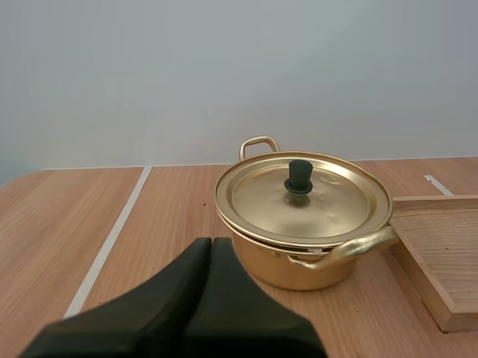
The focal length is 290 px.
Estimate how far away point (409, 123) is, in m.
0.467
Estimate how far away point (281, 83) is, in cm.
42.9
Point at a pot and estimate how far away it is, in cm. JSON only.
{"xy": [302, 212], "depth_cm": 25.5}
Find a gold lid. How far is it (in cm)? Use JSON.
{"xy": [347, 204], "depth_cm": 26.7}
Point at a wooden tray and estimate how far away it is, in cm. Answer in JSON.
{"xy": [435, 227], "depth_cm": 33.1}
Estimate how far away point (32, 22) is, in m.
0.377
